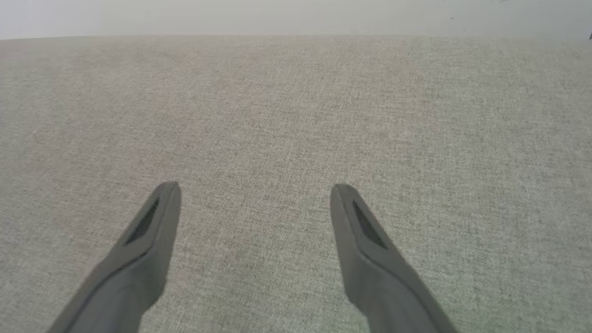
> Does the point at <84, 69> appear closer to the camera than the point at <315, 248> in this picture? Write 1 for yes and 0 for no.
0
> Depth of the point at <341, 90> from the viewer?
The scene depth at the point at <341, 90> is 242 millimeters.
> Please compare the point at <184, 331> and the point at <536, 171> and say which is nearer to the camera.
Looking at the point at <184, 331> and the point at <536, 171>, the camera sits closer to the point at <184, 331>.
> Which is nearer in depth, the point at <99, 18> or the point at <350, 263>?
Of the point at <99, 18> and the point at <350, 263>, the camera is closer to the point at <350, 263>.
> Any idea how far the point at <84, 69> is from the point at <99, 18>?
The segment joining the point at <84, 69> and the point at <99, 18> has a length of 349 millimeters.
